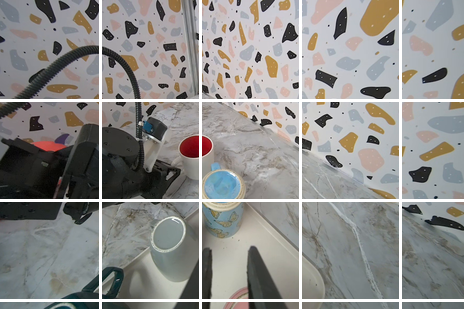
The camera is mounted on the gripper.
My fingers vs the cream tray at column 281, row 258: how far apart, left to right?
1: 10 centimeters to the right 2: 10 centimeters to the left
1
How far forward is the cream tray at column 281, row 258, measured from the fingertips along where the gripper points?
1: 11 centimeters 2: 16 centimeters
2
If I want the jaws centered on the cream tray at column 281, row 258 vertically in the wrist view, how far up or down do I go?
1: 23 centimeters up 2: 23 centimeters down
2
